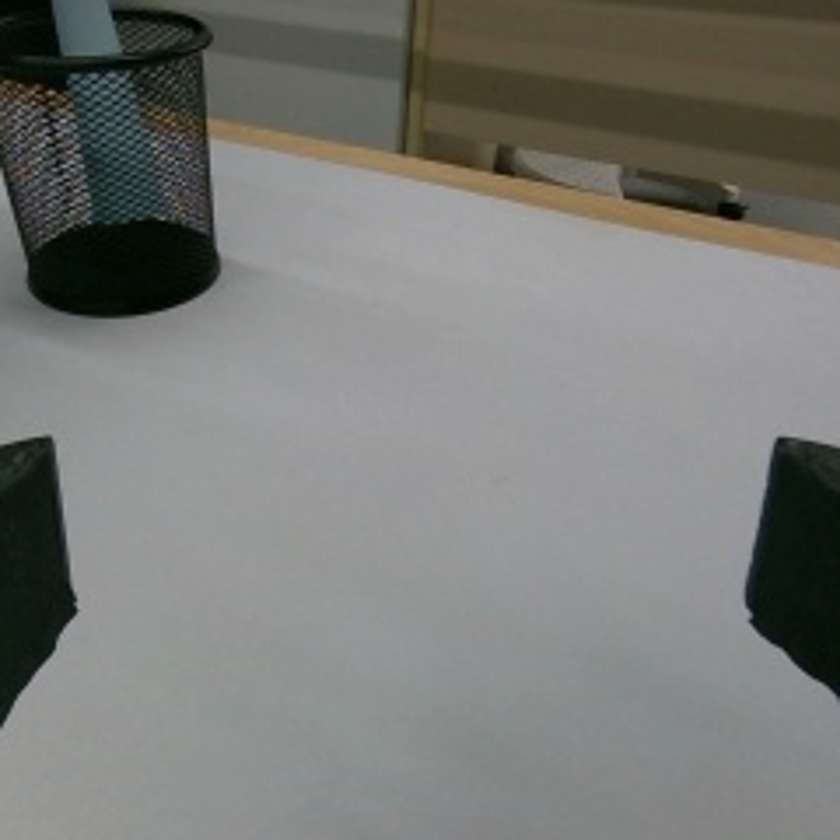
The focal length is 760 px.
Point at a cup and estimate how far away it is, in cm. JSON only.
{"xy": [106, 180], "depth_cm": 27.8}
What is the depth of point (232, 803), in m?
0.154
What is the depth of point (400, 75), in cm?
142.0
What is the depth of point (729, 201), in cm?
188.5
